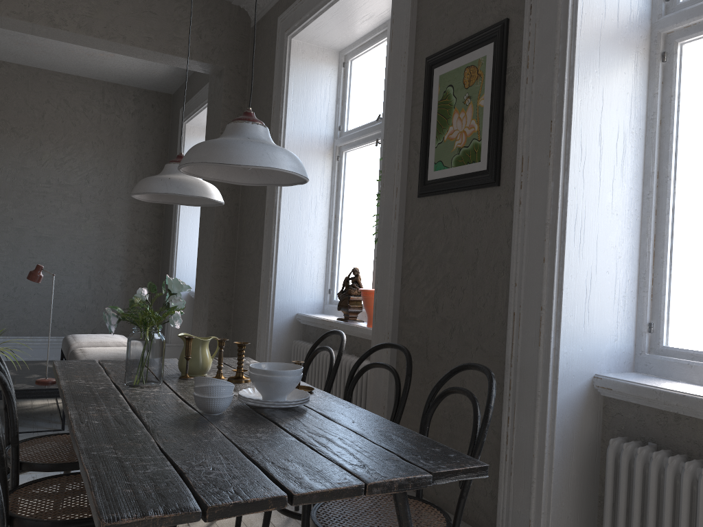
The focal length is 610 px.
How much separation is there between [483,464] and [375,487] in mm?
328

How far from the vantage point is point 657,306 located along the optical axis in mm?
2074

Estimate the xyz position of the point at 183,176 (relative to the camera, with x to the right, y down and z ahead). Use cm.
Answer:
(-79, -36, 249)

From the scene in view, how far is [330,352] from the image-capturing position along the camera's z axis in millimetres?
2821

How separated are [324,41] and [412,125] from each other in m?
1.73

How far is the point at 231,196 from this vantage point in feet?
15.9

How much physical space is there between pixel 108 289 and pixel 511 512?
20.9ft

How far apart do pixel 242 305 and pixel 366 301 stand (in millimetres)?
1677

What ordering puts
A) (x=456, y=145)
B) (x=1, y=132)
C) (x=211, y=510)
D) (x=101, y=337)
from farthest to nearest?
(x=1, y=132), (x=101, y=337), (x=456, y=145), (x=211, y=510)

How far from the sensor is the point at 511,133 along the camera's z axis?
7.16ft

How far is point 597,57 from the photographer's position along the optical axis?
1995mm

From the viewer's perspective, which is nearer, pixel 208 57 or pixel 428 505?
pixel 428 505

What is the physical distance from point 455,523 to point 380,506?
0.28 metres

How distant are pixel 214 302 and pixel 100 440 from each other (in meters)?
3.32

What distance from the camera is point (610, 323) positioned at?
2.04 metres

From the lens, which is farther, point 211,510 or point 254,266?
point 254,266

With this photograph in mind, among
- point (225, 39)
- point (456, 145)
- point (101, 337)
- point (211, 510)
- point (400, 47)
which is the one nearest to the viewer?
point (211, 510)

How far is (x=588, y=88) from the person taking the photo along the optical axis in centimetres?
197

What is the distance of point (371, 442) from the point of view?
1675 mm

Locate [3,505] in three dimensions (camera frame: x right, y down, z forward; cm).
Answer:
(-75, 49, 122)

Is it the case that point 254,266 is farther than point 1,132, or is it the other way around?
point 1,132

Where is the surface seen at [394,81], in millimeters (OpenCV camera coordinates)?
(78, -857, 2859)

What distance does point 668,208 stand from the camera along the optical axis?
2.07 m
